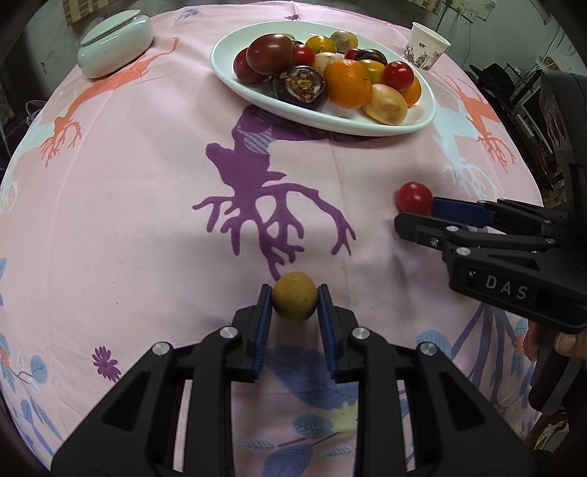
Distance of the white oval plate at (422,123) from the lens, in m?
about 0.161 meters
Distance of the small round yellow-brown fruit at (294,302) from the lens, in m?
about 0.109 meters
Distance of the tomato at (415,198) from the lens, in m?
about 0.149 meters
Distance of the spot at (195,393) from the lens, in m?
about 0.048 meters
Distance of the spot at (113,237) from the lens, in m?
about 0.126 meters
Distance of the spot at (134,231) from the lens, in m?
about 0.130 meters
